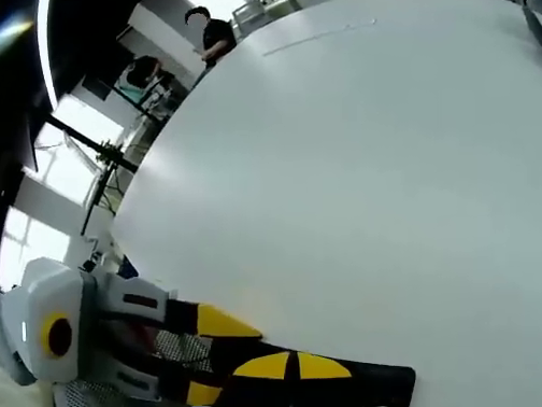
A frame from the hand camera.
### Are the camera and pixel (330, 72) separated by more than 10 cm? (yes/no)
yes

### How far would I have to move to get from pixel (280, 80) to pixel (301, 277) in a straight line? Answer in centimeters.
33.0

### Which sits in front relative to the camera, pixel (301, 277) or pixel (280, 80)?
pixel (301, 277)

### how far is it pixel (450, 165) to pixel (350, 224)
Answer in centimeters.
9.0

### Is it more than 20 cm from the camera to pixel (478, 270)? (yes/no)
no

